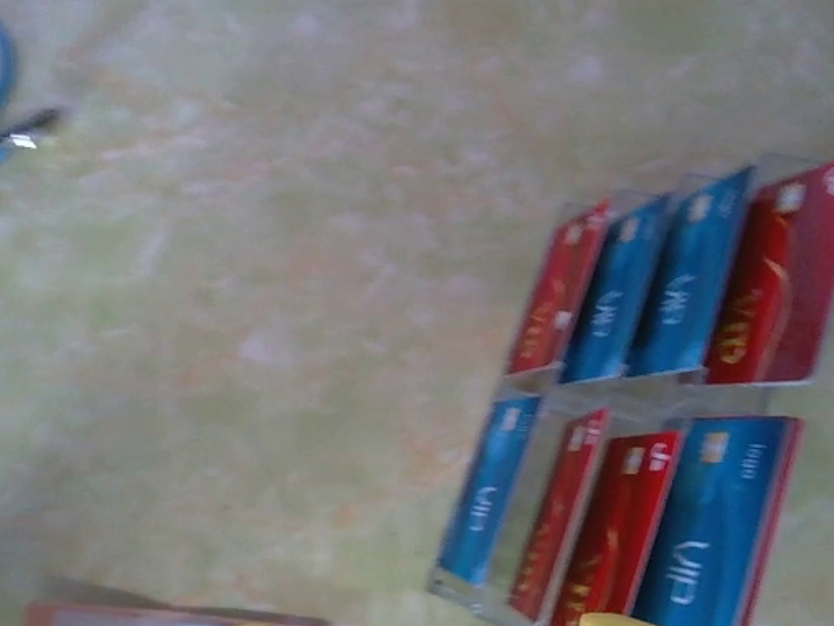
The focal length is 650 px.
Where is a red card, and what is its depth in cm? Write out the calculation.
Pixel: (583, 433)
Edge pixels: (525, 614), (591, 414)
Span in the image = sqrt((591 - 525)^2 + (614 - 414)^2) = 211 px
Actual span ≈ 8.4 cm
Depth = focal length * actual span / span in the image = 650 * 8.4 / 211 = 25.9 cm
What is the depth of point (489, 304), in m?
0.346
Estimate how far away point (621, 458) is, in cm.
25.2
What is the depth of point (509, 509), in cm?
27.7
